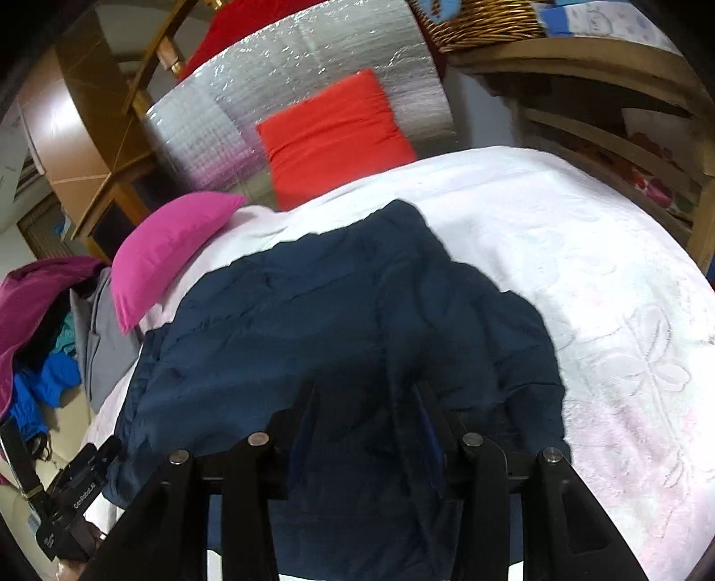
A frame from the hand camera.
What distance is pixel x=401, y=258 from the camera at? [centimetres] 22.0 centimetres
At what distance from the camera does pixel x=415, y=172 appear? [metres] 0.506 metres
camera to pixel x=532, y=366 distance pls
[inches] 5.5 inches
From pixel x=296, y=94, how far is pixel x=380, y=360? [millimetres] 888 millimetres
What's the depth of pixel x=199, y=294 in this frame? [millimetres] 286 millimetres
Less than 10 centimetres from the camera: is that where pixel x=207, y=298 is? No
